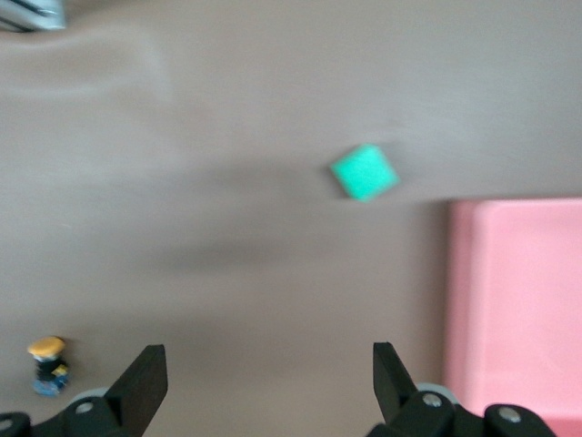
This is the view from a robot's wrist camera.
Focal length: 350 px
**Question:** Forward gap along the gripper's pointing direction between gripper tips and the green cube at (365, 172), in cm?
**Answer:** 23 centimeters.

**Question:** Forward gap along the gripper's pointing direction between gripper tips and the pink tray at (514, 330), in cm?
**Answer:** 28 centimeters.

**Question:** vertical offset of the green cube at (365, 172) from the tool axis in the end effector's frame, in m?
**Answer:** You'd move 0.09 meters up.

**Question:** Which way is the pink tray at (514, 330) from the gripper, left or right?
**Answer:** Right, no doubt.

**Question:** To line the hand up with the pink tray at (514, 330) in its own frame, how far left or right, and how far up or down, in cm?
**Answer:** Shift 30 centimeters right and 12 centimeters down.

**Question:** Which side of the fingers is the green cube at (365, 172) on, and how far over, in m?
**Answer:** Best guess: 0.09 meters right.

